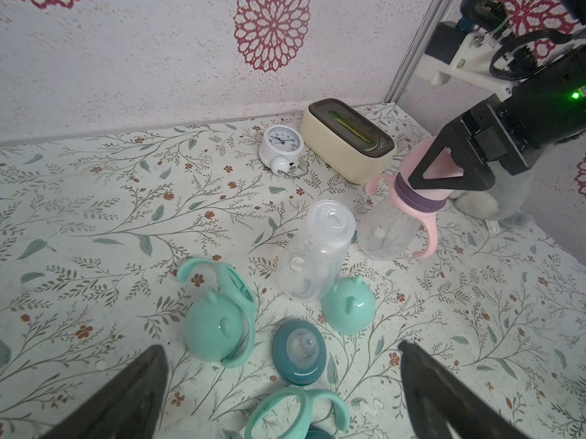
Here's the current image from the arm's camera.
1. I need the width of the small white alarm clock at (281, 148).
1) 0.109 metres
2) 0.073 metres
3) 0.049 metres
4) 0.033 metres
2) 0.073 metres
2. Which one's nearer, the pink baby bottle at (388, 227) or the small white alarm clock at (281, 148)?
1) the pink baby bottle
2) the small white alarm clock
1) the pink baby bottle
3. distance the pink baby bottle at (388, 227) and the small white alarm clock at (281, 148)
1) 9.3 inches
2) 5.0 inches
1) 9.3 inches
